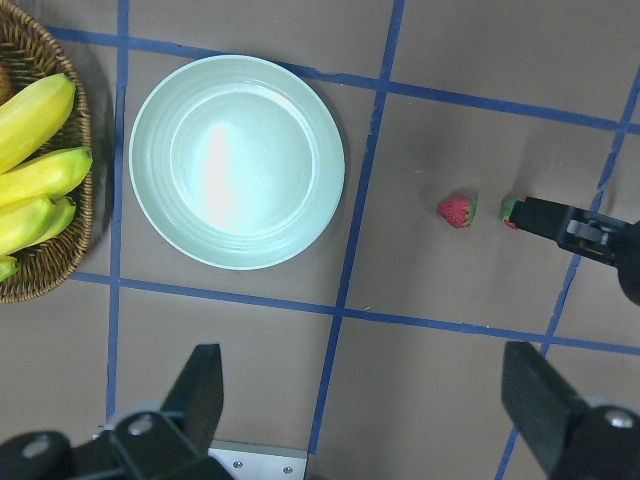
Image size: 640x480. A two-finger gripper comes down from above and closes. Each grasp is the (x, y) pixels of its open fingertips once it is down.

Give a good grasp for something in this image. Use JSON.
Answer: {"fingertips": [[445, 189], [468, 228]]}

